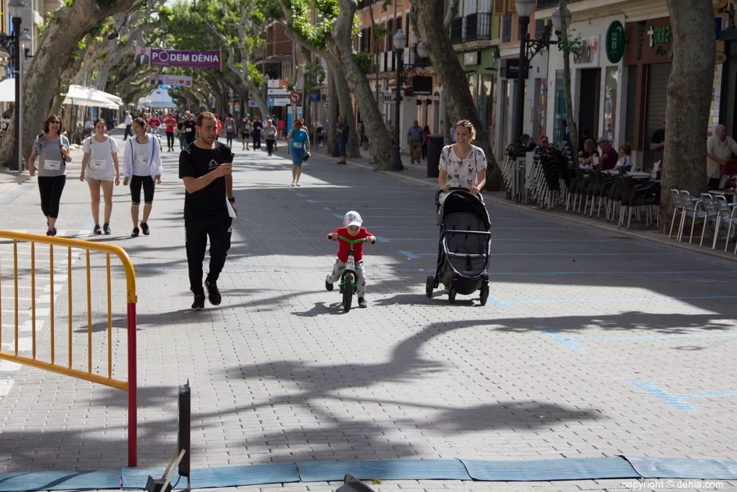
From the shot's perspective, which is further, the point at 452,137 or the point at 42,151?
the point at 452,137

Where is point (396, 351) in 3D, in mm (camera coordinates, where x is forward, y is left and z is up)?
(8391, -215, -799)

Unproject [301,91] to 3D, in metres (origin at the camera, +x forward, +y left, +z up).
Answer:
(61.53, 3.69, 8.57)

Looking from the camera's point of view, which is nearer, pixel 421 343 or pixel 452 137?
pixel 421 343

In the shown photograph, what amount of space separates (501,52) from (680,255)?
1027 inches

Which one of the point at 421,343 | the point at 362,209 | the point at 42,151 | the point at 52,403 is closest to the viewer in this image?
the point at 52,403

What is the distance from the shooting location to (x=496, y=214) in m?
20.9

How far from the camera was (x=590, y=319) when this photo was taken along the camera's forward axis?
10.0 metres

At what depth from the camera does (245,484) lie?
5195mm

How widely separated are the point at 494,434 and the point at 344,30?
105 feet

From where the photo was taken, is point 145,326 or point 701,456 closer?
point 701,456

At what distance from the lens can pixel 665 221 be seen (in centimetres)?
1723

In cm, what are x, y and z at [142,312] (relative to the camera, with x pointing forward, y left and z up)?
(982, 200, -59)

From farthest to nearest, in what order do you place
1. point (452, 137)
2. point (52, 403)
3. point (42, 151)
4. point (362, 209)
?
point (452, 137), point (362, 209), point (42, 151), point (52, 403)

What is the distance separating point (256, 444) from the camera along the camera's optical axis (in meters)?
5.86

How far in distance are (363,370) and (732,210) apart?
878 cm

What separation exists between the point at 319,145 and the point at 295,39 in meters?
18.1

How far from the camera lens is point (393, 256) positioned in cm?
1427

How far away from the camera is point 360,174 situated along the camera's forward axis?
34.0 metres

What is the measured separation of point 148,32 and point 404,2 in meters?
27.9

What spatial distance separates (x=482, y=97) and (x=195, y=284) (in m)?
34.5

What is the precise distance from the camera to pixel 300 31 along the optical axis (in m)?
40.4

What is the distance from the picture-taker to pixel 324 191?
25.8m
